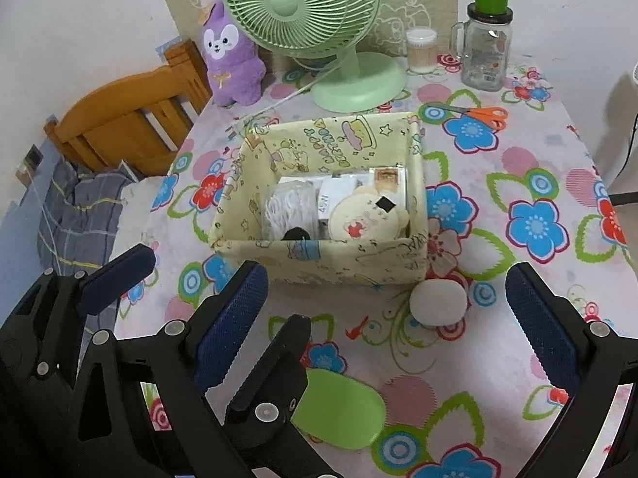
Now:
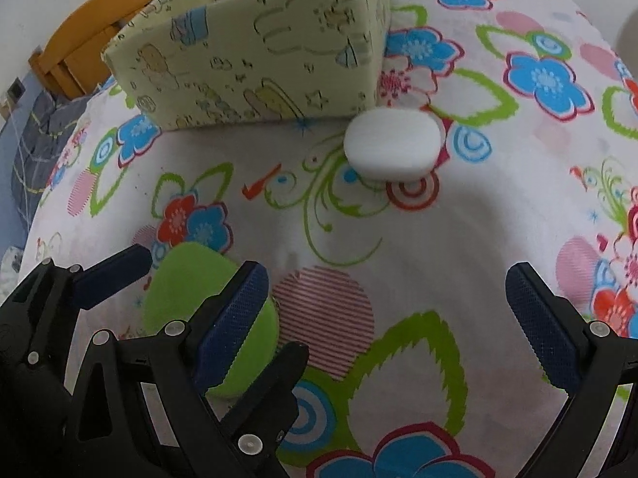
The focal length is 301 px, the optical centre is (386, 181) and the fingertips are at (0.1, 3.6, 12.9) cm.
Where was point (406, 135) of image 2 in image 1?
[447, 301]
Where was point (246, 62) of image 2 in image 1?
[345, 268]
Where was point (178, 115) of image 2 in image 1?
[278, 278]
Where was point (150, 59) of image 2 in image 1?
[264, 260]
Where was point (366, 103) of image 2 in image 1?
[420, 279]
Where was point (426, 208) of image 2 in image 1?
[459, 338]
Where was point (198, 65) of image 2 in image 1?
[307, 266]
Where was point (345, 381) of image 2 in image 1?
[423, 429]
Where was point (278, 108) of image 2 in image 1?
[362, 282]
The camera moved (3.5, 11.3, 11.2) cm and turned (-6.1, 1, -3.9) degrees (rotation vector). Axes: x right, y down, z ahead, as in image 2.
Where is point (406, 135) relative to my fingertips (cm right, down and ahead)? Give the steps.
Same point in image 1: (447, 301)
Lens distortion: too large to triangulate
Estimated depth ≈ 16.3 cm
Right of the camera = (x - centre x) × depth / focal length = (406 - 386) × 16.3 / 301 = 1.1 cm
Down from the camera = (y - centre y) × depth / focal length = (135 - 181) × 16.3 / 301 = -2.5 cm
Offset = (right, down, depth) - fingertips = (1.1, -2.5, 16.3) - (0.1, 3.6, 12.9) = (1.0, -6.1, 3.4) cm
Between the fingers? no
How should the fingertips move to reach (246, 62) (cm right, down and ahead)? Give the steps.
Same point in image 1: (345, 268)
Lens distortion: too large to triangulate
Estimated depth ≈ 14.8 cm
Right of the camera ≈ -7.9 cm
Down from the camera ≈ -6.7 cm
Offset = (right, down, depth) - fingertips = (-7.9, -6.7, 14.8) - (0.1, 3.6, 12.9) = (-8.0, -10.3, 1.9) cm
Between the fingers? no
